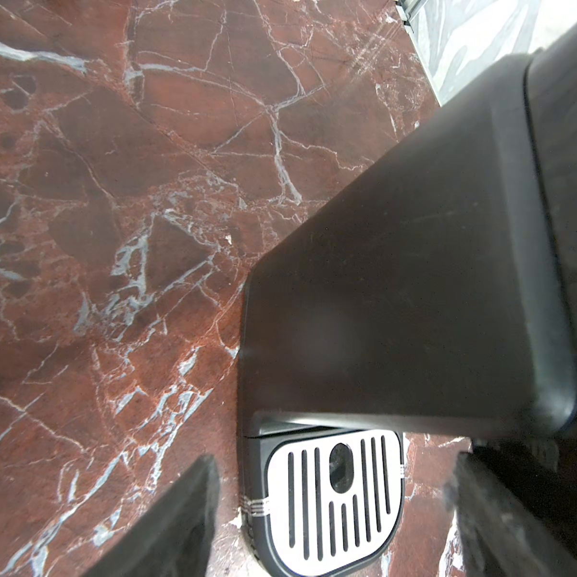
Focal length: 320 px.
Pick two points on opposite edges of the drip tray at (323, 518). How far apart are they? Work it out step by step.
True size ≈ 9.6 cm
Edges: (243, 503), (402, 503)
Apparent size = 402 - 243 = 159 px
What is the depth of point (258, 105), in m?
0.273
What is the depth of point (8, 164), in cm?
17.4
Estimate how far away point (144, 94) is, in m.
0.222
